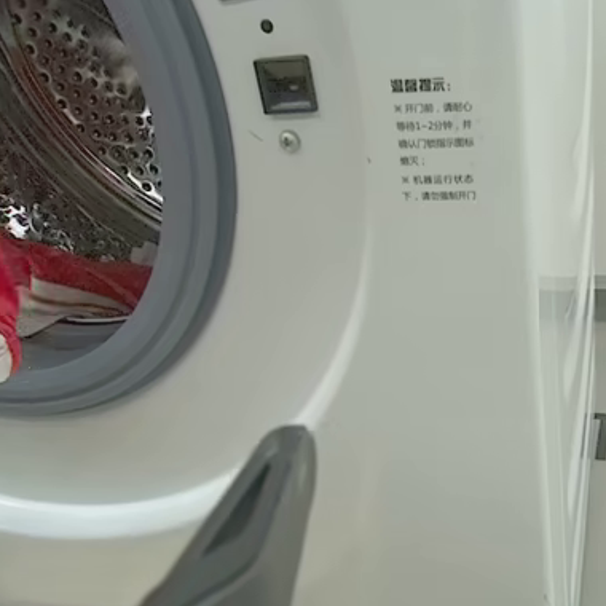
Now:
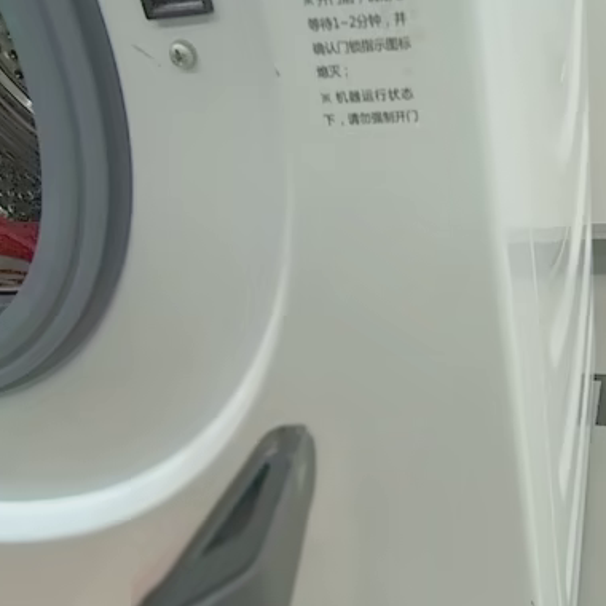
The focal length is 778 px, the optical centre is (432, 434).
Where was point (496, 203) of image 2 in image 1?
[533, 264]
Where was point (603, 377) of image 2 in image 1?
[602, 415]
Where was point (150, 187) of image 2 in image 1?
[248, 241]
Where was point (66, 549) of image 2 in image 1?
[137, 548]
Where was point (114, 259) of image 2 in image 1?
[210, 298]
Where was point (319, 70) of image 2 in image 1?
[402, 160]
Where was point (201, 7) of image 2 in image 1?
[308, 106]
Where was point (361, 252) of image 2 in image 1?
[422, 299]
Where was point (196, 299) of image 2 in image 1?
[277, 333]
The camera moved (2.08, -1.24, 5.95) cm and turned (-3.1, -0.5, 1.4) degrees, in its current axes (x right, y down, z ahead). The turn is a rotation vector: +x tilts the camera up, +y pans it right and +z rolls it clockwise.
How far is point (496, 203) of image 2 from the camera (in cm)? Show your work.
In image 1: (533, 264)
Lens distortion: small
Without the rotation = (533, 264) rotated by (3.1, 0.5, -1.4) degrees = (537, 217)
Disparity in x = 537 - 496 = 41 px
Pixels from centre = 537 - 432 = 105 px
Depth = (focal length * move right - pixels from centre * move ahead) / disparity = (778 * 2.08 - 105 * 5.95) / 41 = (1618.24 - 624.75) / 41 = 993.49 / 41 = 24.2 cm
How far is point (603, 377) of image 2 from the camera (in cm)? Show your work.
In image 1: (602, 415)
Lens distortion: small
Without the rotation = (602, 415) rotated by (3.1, 0.5, -1.4) degrees = (609, 368)
Disparity in y = 368 - 377 = -9 px, too small to triangulate
Depth: about 79.9 cm
